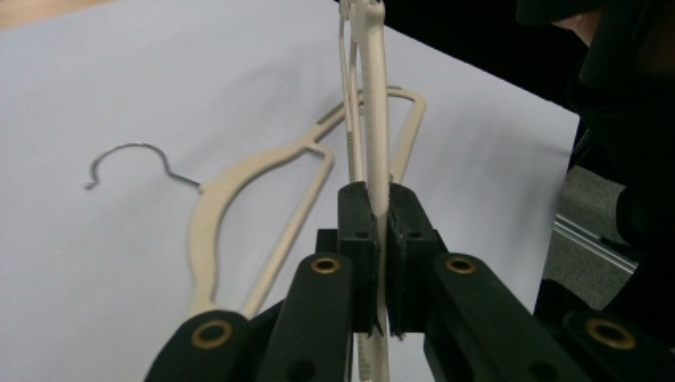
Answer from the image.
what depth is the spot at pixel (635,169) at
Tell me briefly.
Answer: Approximately 0.261 m.
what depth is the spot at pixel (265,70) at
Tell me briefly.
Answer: Approximately 0.348 m.
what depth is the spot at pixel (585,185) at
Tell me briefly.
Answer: Approximately 1.449 m.
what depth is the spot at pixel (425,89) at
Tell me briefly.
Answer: Approximately 0.380 m.
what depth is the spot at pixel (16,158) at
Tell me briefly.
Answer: Approximately 0.234 m.
